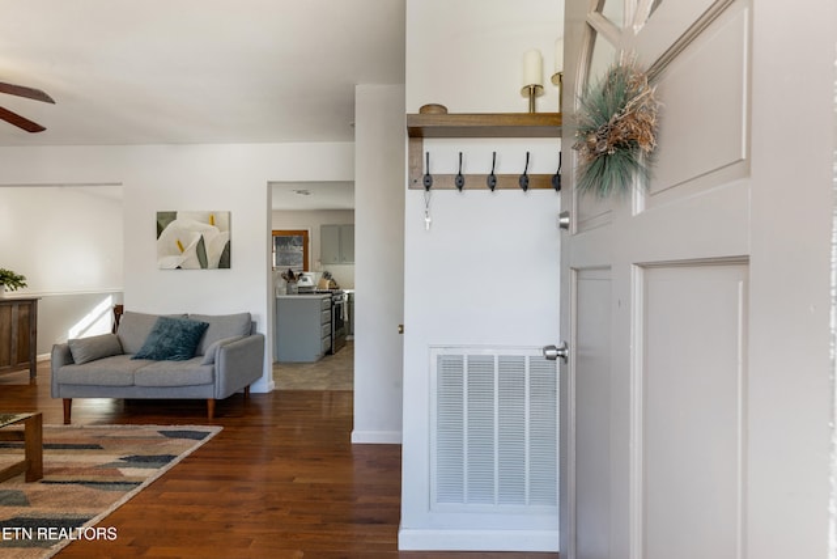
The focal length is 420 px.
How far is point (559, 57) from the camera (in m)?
1.646
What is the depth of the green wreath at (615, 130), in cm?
82.3
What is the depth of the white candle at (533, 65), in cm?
162.9
